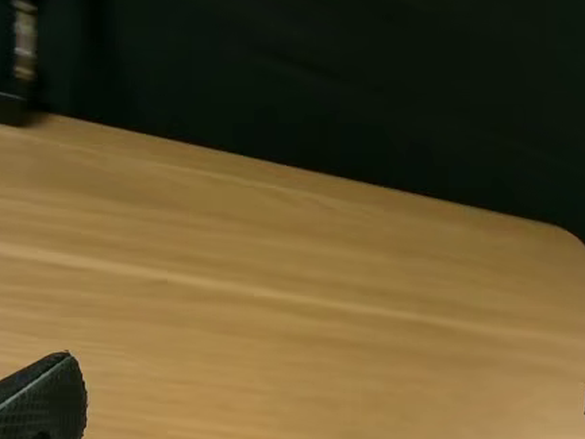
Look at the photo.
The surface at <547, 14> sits 614 mm from the camera.
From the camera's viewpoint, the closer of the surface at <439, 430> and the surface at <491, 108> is the surface at <439, 430>.
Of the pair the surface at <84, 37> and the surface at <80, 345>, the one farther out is the surface at <84, 37>.
